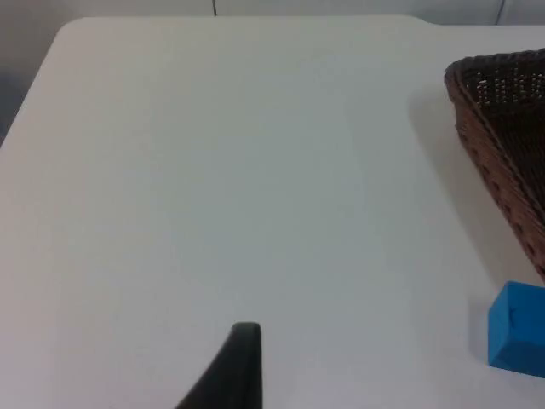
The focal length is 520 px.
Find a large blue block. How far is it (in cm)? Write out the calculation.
Pixel: (517, 311)
Endpoints: (516, 283), (516, 371)
Apparent size = 371 - 283 = 88 px
Physical size ≈ 6.7 cm
Distance from the camera = focal length · physical size / apparent size = 520 · 6.7 / 88 = 39.6 cm
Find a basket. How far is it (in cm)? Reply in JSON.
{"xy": [496, 91], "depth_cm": 57.5}
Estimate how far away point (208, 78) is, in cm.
64.7
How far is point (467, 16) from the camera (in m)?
0.73
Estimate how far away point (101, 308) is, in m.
0.45
